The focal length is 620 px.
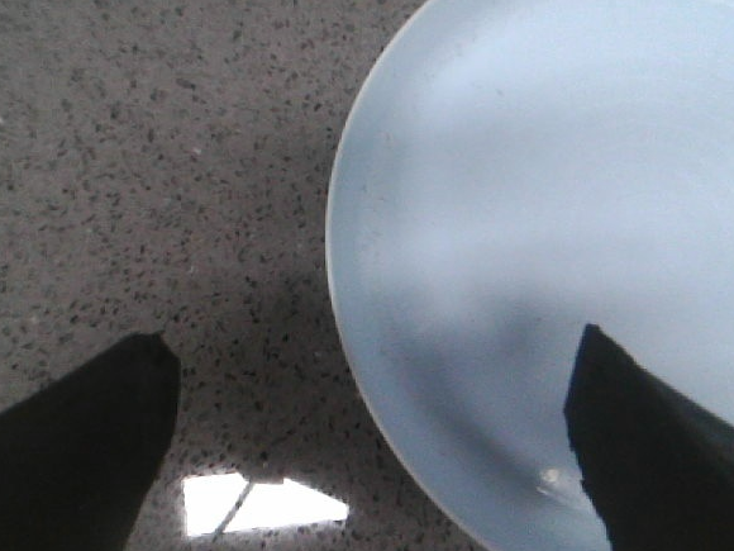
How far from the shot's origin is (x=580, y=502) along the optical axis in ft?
0.547

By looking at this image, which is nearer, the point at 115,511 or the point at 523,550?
the point at 115,511

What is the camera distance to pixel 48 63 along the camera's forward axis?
19.3cm

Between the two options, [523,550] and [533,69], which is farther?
[533,69]

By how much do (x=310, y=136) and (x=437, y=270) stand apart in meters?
0.056

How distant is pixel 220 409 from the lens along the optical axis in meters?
0.178

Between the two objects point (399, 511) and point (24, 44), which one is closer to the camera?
point (399, 511)

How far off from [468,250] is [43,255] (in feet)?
0.409

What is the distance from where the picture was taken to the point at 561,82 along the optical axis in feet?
0.603

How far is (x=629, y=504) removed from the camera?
8.8 centimetres

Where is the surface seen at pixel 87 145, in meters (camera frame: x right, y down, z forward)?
(-0.084, -0.040, 0.188)

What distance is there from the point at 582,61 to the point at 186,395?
5.97 inches

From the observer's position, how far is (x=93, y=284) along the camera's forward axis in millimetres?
183

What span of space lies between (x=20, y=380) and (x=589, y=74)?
18.8 cm

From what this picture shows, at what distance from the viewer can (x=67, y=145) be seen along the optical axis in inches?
7.43

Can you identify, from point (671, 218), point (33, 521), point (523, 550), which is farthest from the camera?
point (671, 218)

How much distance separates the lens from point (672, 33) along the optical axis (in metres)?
0.184

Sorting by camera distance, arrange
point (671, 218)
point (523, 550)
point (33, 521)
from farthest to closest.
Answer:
point (671, 218) > point (523, 550) > point (33, 521)

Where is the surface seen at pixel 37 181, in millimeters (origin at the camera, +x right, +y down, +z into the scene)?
(-99, -28, 188)

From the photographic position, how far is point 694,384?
0.563ft

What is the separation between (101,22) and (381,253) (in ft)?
0.380

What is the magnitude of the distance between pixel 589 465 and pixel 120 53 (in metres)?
0.175

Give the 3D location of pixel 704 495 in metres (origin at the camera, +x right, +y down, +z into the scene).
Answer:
(0.039, 0.025, 0.073)
